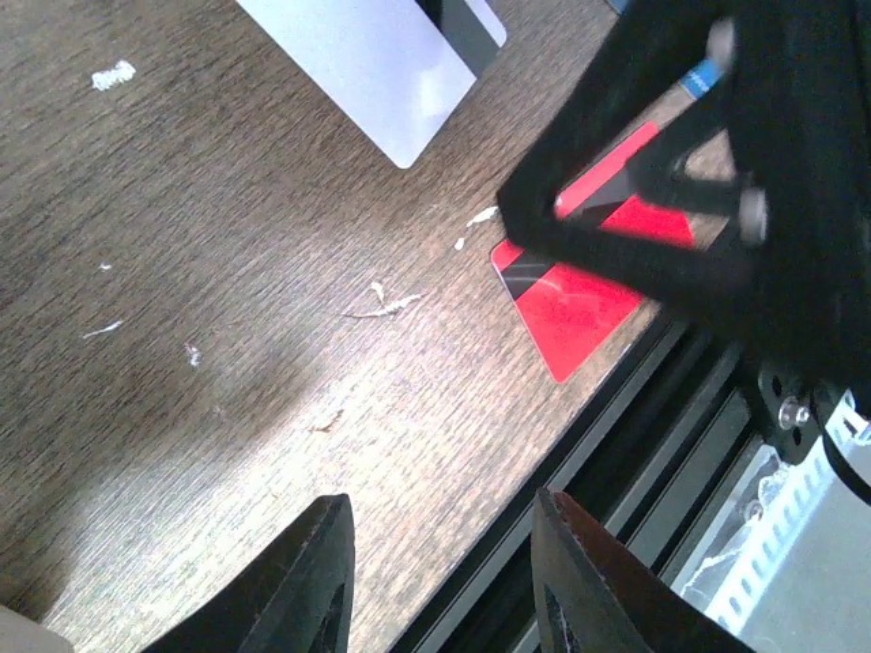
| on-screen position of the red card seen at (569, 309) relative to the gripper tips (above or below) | above |
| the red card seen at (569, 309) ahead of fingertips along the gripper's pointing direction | 9.5 centimeters |
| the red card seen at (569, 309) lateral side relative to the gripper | right |
